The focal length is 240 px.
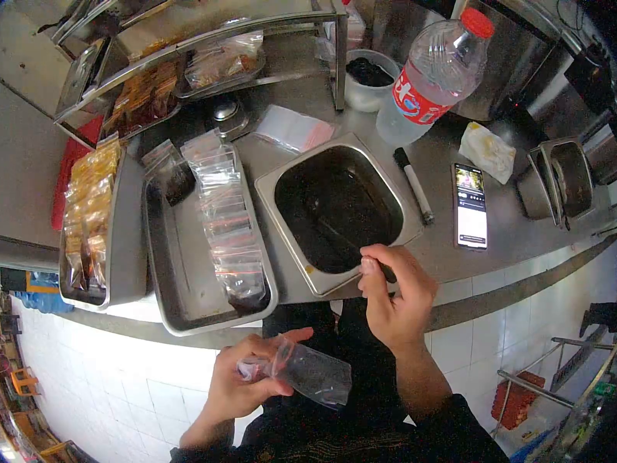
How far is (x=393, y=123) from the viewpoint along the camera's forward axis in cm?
39.0

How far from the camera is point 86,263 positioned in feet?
0.960

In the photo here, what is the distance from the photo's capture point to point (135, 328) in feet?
4.320

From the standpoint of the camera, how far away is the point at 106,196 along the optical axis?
0.290 metres

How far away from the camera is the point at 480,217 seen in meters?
0.375

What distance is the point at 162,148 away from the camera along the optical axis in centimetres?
34.1

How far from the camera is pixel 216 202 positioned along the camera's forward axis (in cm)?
35.5

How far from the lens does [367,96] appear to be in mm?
393

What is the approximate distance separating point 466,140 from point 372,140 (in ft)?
0.688

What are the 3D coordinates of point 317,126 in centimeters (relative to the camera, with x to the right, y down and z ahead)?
(1.9, -19.8, 42.0)

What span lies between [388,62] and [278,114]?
25.3cm

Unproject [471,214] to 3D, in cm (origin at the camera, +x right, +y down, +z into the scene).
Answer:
(31.4, -3.1, 37.7)

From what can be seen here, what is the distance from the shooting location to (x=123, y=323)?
4.256ft

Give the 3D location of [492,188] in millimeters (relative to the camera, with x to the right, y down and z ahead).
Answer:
(391, -88, 383)

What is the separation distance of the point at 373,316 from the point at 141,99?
596 mm
